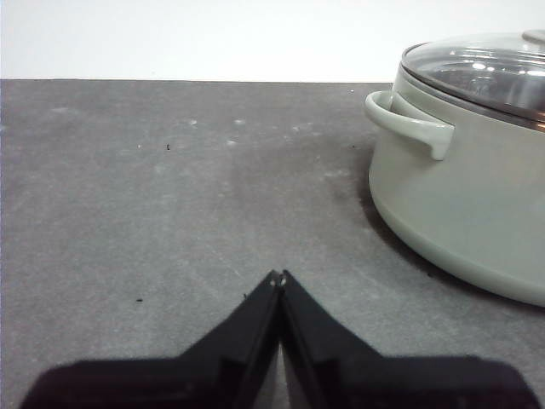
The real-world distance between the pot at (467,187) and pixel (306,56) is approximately 55 cm.
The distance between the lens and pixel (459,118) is 24 cm.
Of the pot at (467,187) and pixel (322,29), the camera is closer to the pot at (467,187).
